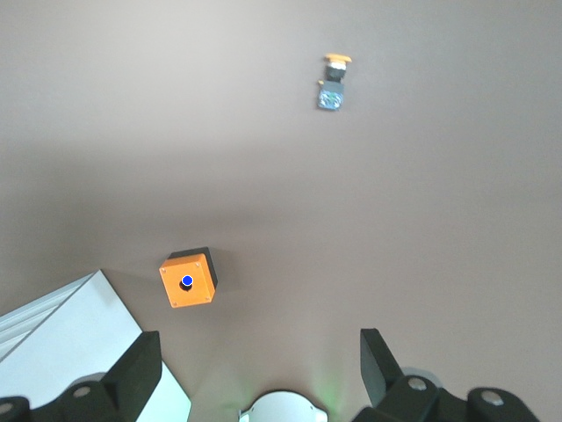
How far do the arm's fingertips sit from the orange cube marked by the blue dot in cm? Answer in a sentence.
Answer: Distance from the claw tips to the orange cube marked by the blue dot is estimated at 45.0 cm.
